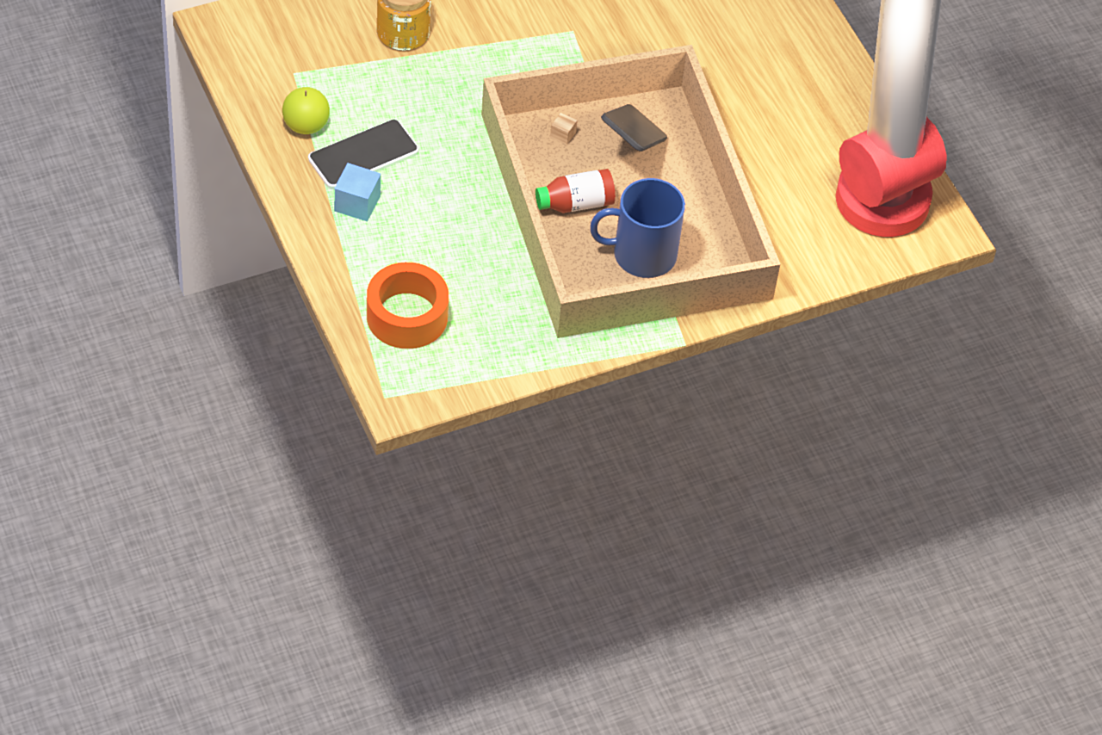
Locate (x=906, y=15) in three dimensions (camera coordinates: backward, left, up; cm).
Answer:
(-368.5, -45.1, 44.6)

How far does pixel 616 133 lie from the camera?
4033 mm

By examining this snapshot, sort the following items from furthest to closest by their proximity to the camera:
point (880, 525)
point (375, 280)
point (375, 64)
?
1. point (880, 525)
2. point (375, 64)
3. point (375, 280)

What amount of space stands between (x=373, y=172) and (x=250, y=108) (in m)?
0.233

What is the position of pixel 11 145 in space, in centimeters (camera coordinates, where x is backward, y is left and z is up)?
(-480.5, 89.2, 36.7)

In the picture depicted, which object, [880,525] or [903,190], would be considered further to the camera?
[880,525]

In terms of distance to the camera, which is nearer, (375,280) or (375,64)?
(375,280)

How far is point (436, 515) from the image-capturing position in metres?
4.423

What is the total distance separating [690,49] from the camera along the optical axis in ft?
13.249

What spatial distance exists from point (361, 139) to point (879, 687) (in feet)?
3.689

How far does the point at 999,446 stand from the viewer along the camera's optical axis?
179.77 inches

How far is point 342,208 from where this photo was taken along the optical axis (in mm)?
3912

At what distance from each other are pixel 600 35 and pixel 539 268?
18.15 inches

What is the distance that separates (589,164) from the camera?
157.33 inches

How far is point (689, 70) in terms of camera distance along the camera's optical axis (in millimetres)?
4040

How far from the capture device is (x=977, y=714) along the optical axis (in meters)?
4.273

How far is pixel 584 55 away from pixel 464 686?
934 mm

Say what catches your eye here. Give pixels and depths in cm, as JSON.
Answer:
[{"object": "cube", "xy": [357, 192], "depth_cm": 388.2}]
